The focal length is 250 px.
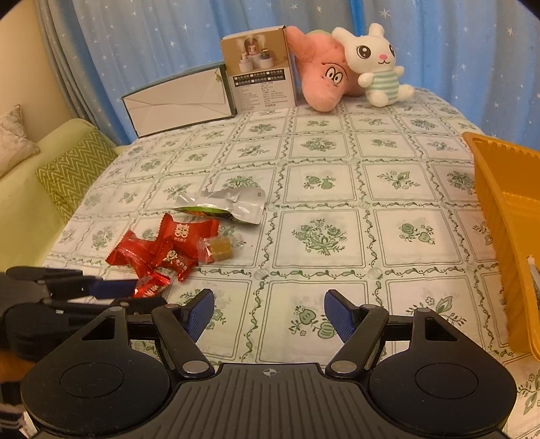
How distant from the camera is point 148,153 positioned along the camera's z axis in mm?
471

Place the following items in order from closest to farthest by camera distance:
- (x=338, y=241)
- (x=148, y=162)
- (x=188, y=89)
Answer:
1. (x=338, y=241)
2. (x=148, y=162)
3. (x=188, y=89)

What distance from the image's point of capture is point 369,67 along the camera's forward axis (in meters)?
0.381

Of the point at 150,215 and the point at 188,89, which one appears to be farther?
the point at 188,89

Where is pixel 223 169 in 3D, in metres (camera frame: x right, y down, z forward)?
(-0.066, -0.095, 0.360)

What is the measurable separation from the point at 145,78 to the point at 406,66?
1010mm

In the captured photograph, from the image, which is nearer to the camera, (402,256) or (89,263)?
(402,256)

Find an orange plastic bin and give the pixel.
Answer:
(506, 216)

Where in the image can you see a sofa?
(30, 199)

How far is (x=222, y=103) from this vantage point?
0.486 meters

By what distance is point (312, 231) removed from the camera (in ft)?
0.814

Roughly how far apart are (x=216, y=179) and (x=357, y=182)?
0.624ft

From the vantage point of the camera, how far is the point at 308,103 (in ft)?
1.463

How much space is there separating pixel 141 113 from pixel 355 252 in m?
0.577

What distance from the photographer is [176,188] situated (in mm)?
354

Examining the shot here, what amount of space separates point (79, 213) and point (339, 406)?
0.499 metres

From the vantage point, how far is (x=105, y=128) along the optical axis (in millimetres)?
1118

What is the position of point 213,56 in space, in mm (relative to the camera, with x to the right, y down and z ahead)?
(-194, -617, 711)

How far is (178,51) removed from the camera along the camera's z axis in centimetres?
70.8
